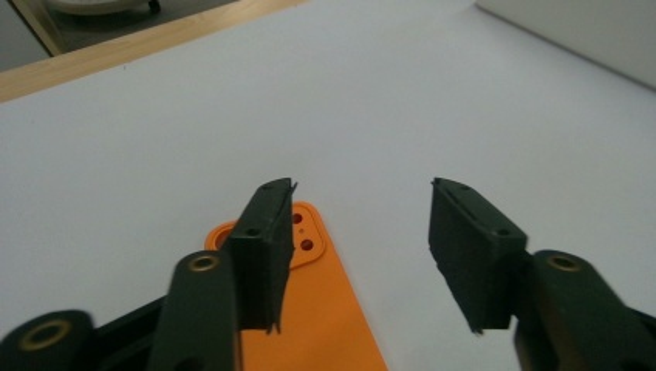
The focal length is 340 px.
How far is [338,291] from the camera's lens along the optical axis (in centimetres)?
19.3

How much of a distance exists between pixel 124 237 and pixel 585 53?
0.45 m

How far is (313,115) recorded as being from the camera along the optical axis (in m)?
0.29

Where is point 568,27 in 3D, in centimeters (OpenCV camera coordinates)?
(24.5, -16.2, 34.0)

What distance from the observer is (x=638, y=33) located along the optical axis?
0.30 m

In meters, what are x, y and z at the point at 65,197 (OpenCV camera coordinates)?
(-0.192, 0.008, 0.243)

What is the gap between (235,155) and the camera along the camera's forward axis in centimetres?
26.7

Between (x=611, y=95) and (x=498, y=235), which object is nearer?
(x=498, y=235)

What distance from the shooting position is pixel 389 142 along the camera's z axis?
27.6cm

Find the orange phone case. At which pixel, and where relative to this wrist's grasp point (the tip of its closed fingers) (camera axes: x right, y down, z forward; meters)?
(328, 297), offset (-0.009, 0.056, 0.077)

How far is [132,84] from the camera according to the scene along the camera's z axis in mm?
321

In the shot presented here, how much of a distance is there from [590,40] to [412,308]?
331 millimetres

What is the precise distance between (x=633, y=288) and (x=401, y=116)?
0.20 m

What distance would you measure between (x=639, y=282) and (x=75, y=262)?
354 mm

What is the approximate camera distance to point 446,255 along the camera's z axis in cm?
9.1

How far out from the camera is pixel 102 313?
194 millimetres

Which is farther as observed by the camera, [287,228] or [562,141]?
[562,141]

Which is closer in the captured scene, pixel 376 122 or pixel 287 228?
pixel 287 228
